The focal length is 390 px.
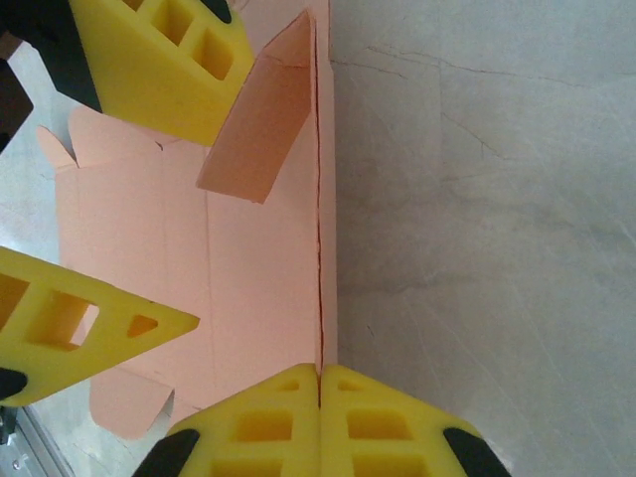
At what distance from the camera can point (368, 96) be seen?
15.0 centimetres

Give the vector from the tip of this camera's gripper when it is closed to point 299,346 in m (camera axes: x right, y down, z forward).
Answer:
(-0.007, 0.005, 0.053)

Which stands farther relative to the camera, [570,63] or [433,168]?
[433,168]

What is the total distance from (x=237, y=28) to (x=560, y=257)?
0.116 meters

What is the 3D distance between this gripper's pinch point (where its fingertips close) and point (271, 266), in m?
0.063

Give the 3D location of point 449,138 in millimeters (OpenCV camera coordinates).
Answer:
(47, -35, 134)

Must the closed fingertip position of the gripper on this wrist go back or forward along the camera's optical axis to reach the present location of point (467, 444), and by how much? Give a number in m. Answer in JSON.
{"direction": "back", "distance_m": 0.034}

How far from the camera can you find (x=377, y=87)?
0.483 ft

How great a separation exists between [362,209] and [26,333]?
0.114 meters

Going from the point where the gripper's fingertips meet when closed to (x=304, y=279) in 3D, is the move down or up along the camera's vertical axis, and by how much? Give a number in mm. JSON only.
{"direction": "up", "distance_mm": 21}

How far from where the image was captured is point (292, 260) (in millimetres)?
143

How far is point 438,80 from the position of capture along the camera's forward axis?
13.4cm

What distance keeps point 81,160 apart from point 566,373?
28.2 cm

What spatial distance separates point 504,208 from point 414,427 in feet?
0.289

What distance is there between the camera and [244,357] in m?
0.164

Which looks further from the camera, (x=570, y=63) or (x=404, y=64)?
(x=404, y=64)

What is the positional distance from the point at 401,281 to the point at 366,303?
0.019m

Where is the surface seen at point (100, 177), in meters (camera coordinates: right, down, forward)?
(-0.128, -0.038, 0.234)

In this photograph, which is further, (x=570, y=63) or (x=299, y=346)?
(x=299, y=346)

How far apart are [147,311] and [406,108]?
110 mm

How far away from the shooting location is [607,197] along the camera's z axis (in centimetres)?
11.1

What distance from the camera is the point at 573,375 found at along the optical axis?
4.74 inches

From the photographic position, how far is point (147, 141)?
193 mm

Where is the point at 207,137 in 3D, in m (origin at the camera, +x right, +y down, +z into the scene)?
(-0.033, -0.032, 0.121)

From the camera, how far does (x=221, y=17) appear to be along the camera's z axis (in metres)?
0.101
